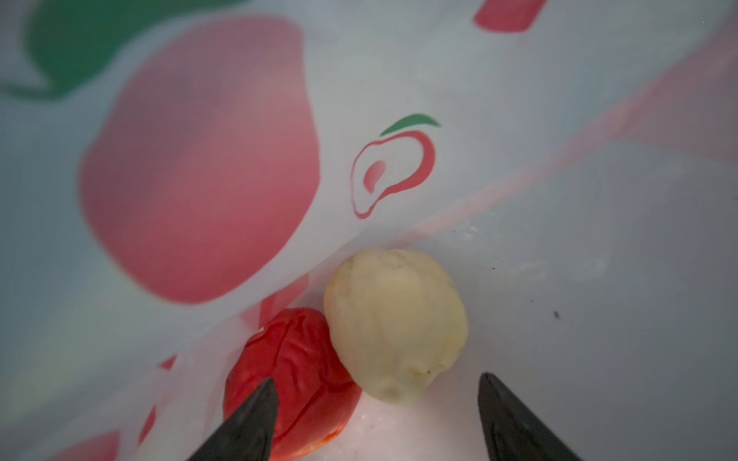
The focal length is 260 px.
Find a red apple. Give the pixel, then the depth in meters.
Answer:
[295, 367], 0.119 meters

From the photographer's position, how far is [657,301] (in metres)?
0.140

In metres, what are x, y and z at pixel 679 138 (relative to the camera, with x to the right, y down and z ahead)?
(0.199, -0.064, 0.170)

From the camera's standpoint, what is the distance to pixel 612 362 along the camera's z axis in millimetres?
136

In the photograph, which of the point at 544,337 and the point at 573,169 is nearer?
the point at 544,337

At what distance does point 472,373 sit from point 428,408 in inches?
1.26

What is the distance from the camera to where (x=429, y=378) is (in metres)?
0.117

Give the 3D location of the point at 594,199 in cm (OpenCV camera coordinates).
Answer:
(14.3, -2.6, 16.9)

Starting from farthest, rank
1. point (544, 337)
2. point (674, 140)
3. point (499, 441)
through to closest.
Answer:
point (674, 140)
point (544, 337)
point (499, 441)

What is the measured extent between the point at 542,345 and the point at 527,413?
0.090 metres

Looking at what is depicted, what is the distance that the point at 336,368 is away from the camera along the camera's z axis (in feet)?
0.417

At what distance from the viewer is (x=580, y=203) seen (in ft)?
0.559

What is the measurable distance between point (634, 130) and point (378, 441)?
256 mm

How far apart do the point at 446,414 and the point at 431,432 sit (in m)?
0.013

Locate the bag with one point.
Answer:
(559, 239)

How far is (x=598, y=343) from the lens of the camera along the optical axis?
14.1 cm

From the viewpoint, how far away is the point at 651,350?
133mm

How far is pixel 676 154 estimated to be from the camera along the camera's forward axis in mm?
166

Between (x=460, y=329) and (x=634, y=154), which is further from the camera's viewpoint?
(x=634, y=154)
